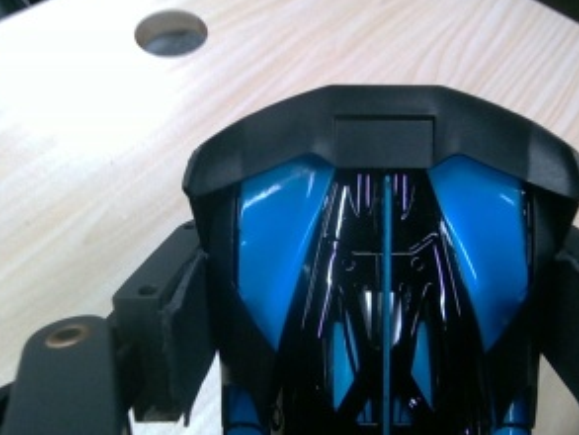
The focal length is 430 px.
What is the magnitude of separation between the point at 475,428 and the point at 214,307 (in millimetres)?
52

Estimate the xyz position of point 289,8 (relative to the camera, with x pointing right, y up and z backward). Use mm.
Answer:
(0, 159, -327)

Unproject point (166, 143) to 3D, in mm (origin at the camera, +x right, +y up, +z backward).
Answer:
(-72, 44, -263)

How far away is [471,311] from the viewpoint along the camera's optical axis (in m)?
0.070

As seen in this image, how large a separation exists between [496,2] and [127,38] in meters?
0.295

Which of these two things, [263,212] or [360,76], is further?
[360,76]

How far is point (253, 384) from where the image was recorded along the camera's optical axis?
0.076 meters

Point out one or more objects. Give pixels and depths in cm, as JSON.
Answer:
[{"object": "blue-and-black toy car", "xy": [384, 273], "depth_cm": 7.2}]

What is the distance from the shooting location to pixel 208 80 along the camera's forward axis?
28.9 cm

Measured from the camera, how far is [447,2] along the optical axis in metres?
0.341

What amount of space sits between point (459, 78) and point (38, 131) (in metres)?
0.277

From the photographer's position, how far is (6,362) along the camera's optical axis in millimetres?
202

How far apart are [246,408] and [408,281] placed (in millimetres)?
36

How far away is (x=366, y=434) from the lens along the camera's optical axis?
7.3 centimetres

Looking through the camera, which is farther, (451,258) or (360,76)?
(360,76)

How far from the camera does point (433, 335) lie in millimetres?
72

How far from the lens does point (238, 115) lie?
0.275m

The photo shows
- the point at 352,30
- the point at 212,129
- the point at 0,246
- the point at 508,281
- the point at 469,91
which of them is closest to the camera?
the point at 508,281
